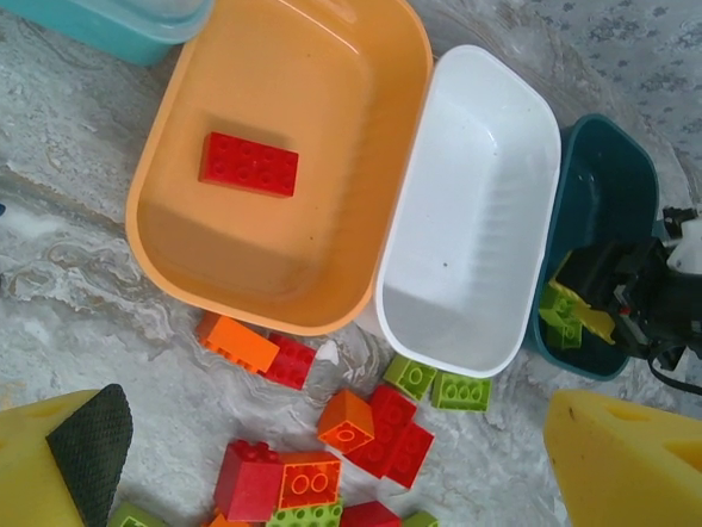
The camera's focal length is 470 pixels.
Q: in the photo, which way should the gripper shift sideways to get in line with the white tray at (474,193)?
A: right
Q: How far should the white tray at (474,193) move left/right, up/down and forward/back, in the camera's frame, to reach where the orange tray at (331,73) is? [inches] Use signs: + is right and up and forward.
A: [-5.4, 3.4, -3.1]
